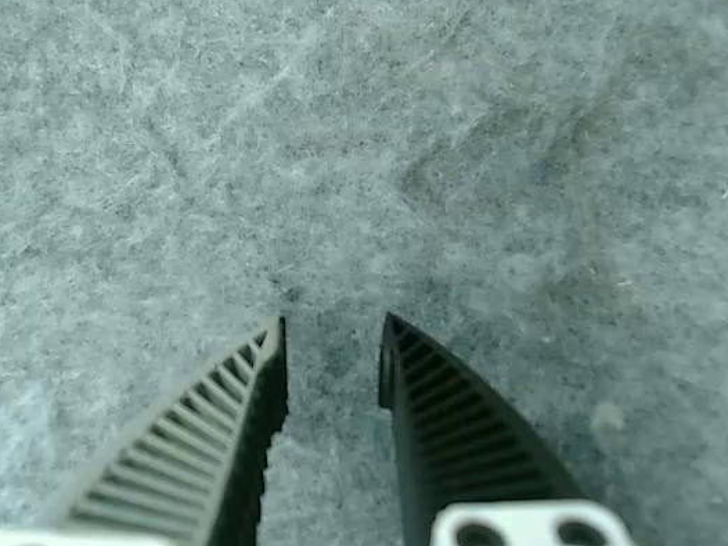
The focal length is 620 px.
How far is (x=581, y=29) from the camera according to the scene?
0.16 meters

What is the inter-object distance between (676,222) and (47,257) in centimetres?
15.3

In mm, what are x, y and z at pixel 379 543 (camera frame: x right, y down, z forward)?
(3, 59, 139)

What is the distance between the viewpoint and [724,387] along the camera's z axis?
0.459 ft

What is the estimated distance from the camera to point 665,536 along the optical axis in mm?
136

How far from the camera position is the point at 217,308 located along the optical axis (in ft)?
0.49

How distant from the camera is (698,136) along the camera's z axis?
0.492 feet

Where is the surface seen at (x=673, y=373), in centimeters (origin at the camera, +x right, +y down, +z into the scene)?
(6.9, 2.2, 14.1)

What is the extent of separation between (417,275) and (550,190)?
3.8cm

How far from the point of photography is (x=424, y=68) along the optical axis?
0.521 ft

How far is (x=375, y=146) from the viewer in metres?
0.15

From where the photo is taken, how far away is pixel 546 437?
141 mm

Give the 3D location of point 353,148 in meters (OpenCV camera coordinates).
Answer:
(-0.003, -0.031, 0.153)

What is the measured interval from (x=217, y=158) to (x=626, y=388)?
4.32 inches

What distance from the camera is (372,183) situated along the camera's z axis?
153 millimetres

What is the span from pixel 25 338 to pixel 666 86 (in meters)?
0.17

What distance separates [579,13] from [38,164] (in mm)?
145

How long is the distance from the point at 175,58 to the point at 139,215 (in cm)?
4.4
